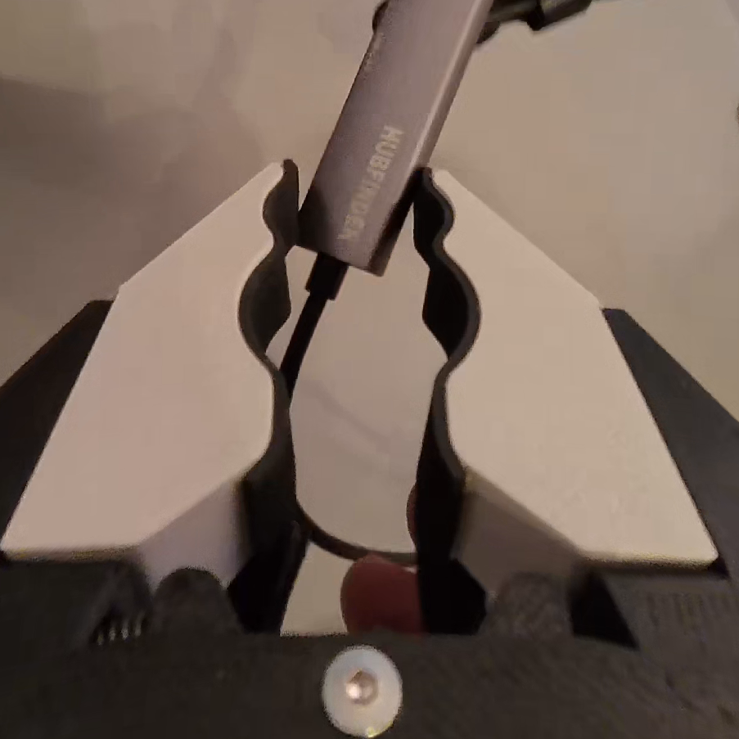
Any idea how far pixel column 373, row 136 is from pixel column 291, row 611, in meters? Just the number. 0.162
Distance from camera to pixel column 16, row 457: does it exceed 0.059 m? yes
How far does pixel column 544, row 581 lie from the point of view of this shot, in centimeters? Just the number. 6.6
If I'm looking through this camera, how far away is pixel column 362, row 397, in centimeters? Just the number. 25.8
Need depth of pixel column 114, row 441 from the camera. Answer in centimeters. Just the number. 7.6
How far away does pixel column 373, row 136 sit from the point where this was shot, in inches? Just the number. 5.0
